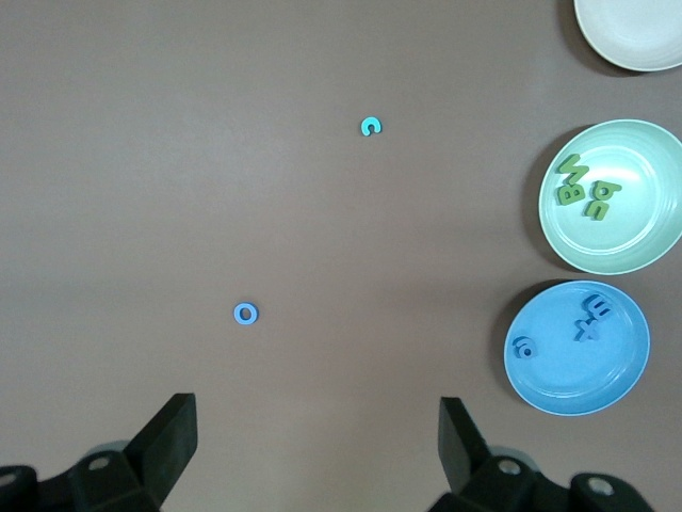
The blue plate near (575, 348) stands 20mm high.
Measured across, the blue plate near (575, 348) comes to 193mm.
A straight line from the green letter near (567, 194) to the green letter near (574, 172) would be 30mm long.
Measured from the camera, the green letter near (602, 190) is 539mm away.
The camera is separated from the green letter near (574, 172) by 534mm.
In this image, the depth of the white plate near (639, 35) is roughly 511mm.
